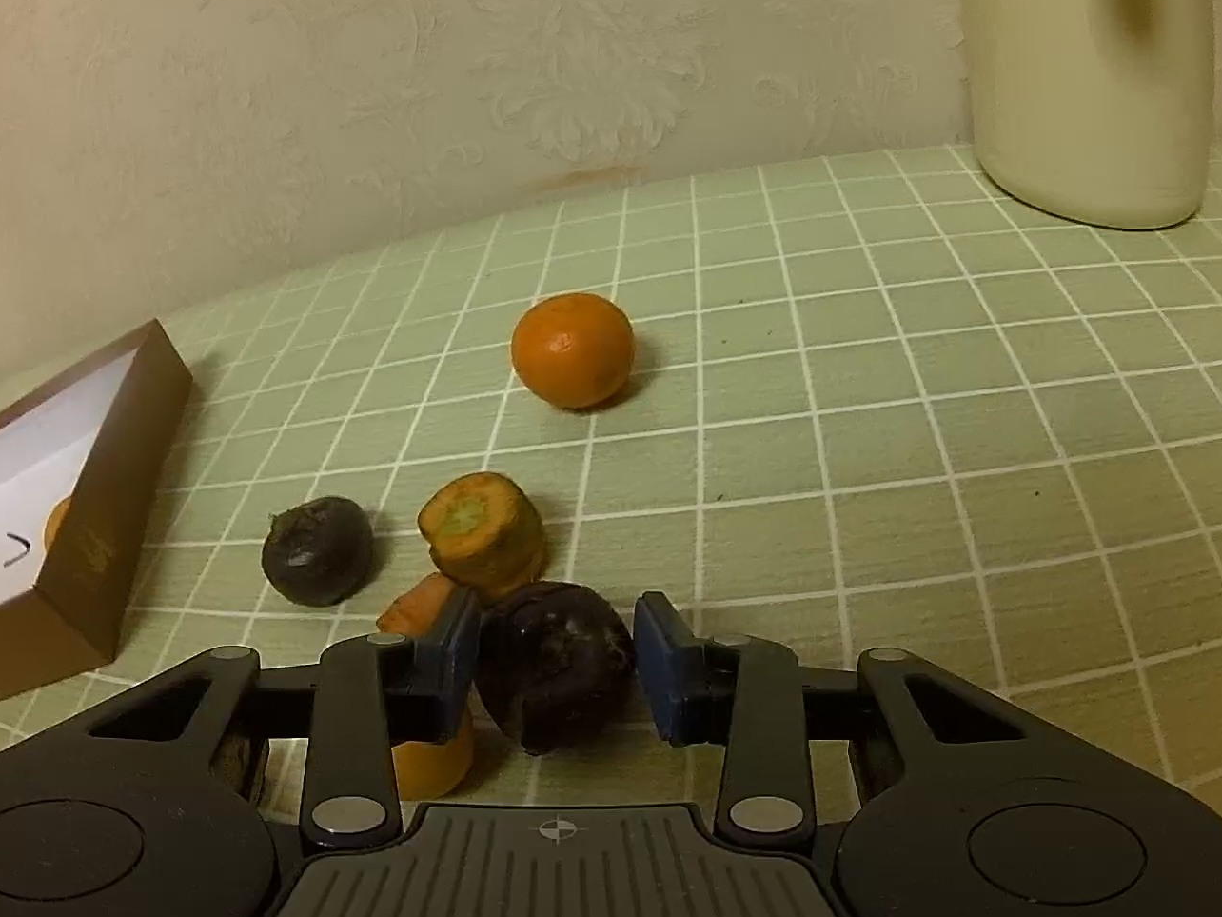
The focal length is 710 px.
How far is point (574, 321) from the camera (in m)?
0.238
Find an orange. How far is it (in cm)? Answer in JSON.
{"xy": [571, 345], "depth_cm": 23.6}
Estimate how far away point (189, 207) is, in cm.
46.1
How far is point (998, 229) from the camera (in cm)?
26.4
